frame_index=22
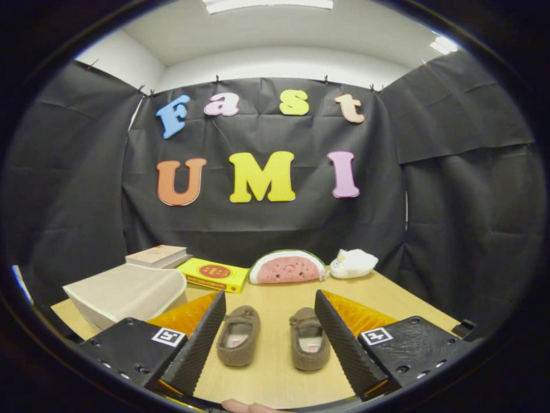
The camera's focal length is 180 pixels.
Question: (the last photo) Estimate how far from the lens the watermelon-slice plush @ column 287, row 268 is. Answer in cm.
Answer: 65.2

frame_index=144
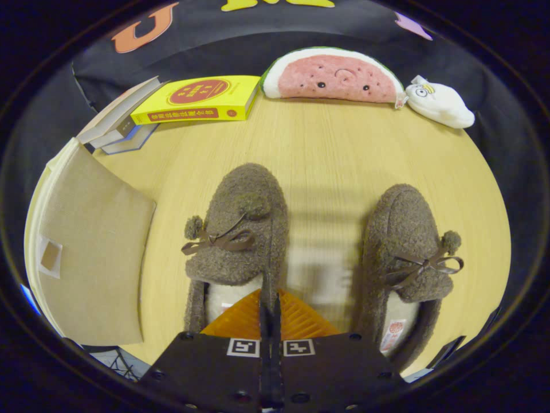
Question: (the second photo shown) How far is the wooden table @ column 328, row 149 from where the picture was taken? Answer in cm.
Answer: 24.6

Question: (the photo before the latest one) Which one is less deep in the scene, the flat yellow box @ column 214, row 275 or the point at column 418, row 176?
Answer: flat yellow box @ column 214, row 275

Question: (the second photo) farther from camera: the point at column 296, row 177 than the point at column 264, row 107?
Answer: No.

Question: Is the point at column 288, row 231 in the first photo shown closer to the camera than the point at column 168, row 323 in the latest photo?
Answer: No.

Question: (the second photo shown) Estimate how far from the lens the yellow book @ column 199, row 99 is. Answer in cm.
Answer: 28.1

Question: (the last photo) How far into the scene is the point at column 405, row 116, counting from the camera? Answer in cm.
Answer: 28.4

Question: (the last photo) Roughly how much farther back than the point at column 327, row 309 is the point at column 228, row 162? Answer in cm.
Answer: 10.5

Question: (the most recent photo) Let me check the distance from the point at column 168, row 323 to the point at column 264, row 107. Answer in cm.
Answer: 43.2

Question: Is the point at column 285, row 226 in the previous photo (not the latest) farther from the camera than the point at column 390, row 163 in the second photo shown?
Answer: Yes.

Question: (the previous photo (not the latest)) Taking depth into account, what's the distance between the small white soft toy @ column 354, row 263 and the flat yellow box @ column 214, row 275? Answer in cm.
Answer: 53.5

